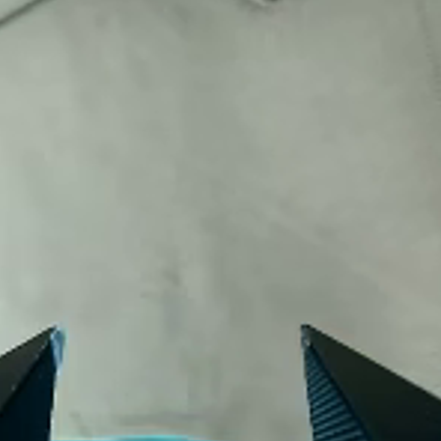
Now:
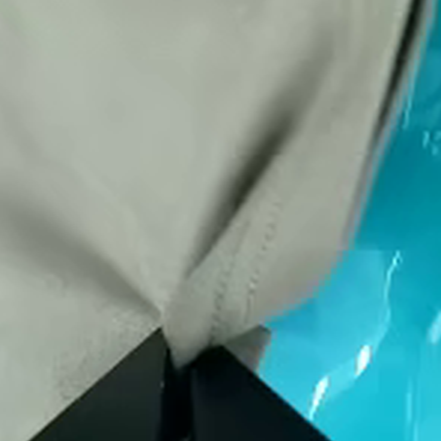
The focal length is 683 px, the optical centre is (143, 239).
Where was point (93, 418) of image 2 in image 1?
on the gripper
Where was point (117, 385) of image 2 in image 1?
on the gripper
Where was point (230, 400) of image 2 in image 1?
on the gripper
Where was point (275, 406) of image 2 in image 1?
on the gripper
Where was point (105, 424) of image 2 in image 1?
on the gripper
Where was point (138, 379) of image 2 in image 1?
on the gripper
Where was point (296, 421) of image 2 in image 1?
on the gripper
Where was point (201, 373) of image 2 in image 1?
on the gripper
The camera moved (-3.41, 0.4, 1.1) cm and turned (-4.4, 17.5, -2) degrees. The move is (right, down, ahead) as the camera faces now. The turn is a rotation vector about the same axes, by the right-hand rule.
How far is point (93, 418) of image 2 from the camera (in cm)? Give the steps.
Match in image 1: it moves with the camera, so can't triangulate
Estimated depth ≈ 13.8 cm
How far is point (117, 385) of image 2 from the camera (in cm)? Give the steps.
Match in image 1: it moves with the camera, so can't triangulate
Estimated depth ≈ 15.6 cm
